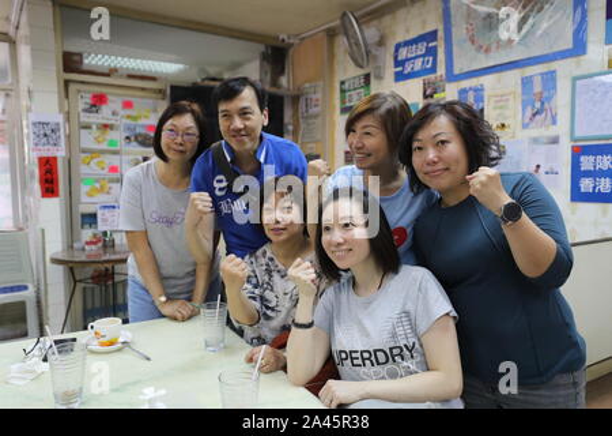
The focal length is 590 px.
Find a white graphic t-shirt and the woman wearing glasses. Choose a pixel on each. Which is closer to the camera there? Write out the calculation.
White graphic t-shirt: at (384, 329), depth ≈ 152.9 cm
Woman wearing glasses: at (163, 224), depth ≈ 216.1 cm
Comparison: 152.9 < 216.1
Answer: white graphic t-shirt
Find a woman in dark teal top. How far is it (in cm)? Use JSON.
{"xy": [495, 262], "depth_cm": 149.7}
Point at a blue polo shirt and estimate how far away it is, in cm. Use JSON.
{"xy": [231, 200], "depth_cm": 206.7}
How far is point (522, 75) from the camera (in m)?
2.79
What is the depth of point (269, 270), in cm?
187.1
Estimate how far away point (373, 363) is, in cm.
152.5
